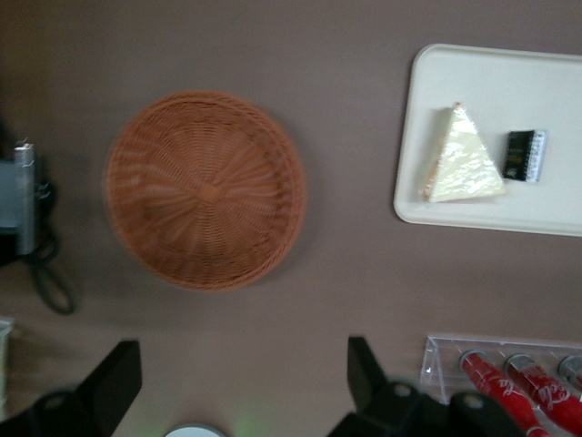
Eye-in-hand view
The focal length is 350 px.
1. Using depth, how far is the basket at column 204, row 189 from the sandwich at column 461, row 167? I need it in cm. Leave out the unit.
40.6
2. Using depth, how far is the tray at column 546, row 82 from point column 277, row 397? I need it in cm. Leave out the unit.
68.4
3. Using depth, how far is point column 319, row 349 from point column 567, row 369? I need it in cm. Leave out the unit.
43.8
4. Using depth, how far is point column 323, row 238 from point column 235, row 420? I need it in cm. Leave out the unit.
39.1
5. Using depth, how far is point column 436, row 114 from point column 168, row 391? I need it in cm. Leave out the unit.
66.9
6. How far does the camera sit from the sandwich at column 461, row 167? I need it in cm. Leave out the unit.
55.1
